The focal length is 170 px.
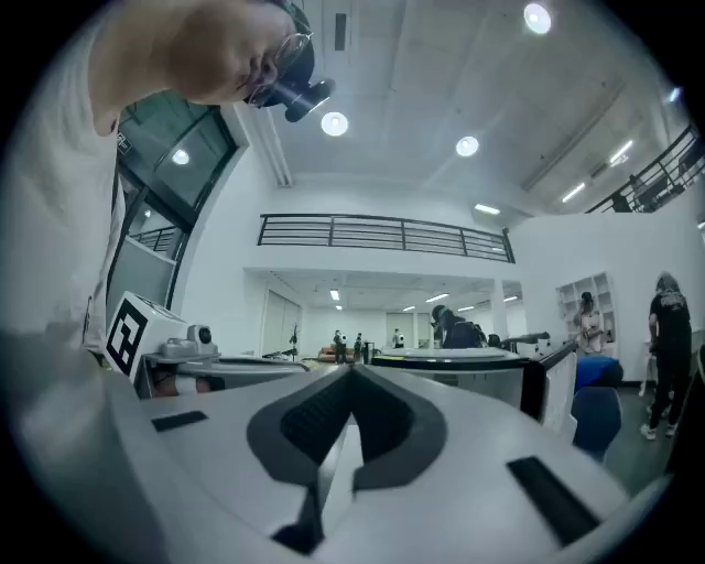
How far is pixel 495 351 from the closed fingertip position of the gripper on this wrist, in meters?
0.582

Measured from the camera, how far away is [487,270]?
3214mm

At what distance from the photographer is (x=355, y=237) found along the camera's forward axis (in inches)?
135.57

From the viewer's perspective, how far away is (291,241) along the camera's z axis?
3.349 m

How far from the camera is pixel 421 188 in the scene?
4081mm

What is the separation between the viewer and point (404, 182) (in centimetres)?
402.2

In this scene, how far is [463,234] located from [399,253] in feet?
6.557

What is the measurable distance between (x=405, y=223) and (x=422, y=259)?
1.046 metres

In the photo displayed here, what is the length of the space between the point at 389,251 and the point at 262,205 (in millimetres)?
3127

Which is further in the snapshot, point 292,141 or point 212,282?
point 292,141

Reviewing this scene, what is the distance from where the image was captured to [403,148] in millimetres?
3185

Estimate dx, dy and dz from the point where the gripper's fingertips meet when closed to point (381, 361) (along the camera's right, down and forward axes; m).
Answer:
(0.088, 0.176, 0.344)

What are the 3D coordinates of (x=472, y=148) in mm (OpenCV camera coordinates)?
(2703, -3082, 2678)

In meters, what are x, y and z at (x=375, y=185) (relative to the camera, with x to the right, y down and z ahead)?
(0.569, -2.587, 4.023)

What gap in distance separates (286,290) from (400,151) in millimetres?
5211

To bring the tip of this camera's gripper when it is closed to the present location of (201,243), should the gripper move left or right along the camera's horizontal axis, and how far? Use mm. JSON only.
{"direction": "left", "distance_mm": 2210}

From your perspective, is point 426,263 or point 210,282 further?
point 426,263

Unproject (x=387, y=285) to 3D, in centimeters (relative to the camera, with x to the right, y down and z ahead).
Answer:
(87.4, 7.9, 426.9)

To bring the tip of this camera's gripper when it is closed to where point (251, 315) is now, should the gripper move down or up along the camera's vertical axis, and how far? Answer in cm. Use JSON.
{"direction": "down", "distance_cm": 69.1}

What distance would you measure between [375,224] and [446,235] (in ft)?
5.789

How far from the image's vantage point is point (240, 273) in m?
2.924

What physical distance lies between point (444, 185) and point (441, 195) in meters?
0.340

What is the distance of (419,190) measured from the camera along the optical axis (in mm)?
4085

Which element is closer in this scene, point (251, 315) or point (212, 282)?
point (212, 282)

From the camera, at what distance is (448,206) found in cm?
397.3
